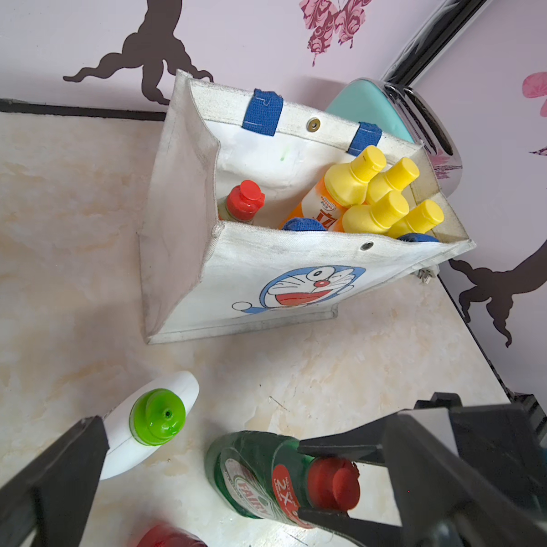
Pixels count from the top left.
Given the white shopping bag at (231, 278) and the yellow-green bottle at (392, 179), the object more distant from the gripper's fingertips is the yellow-green bottle.
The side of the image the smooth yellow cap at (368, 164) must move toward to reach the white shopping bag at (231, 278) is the left.
